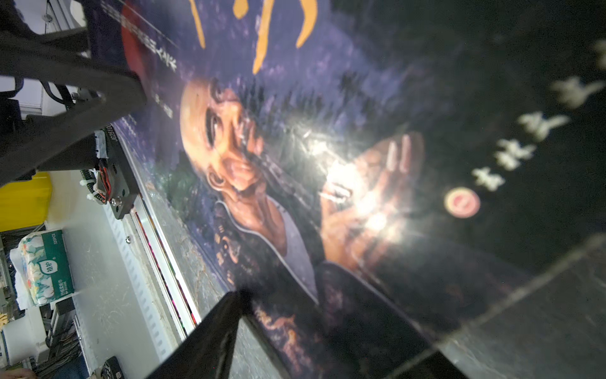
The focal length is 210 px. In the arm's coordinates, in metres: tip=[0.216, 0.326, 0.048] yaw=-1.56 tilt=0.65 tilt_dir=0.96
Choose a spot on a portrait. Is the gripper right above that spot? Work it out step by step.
Portrait: at (229, 147)
Where the gripper would land: (303, 304)
Offset right in the picture: about -0.019 m
Offset up in the picture: about 0.064 m
Picture right, in the arm's axes = (cos(yaw), sin(yaw)) = (cos(-1.56), sin(-1.56)) = (0.011, -1.000)
Picture up, in the arm's axes = (-sin(yaw), cos(yaw)) = (1.000, 0.011)
Move = offset right * picture right + offset up * picture up = -0.019 * (0.011, -1.000) + 0.064 * (1.000, 0.011) = (0.064, 0.020) m
Goal = tip + move = (0.216, 0.326) + (0.064, 0.020) = (0.280, 0.346) m
Length of the move = sqrt(0.064^2 + 0.020^2) = 0.067 m
Lined up (within 0.02 m)? 0.067 >= 0.02, so no
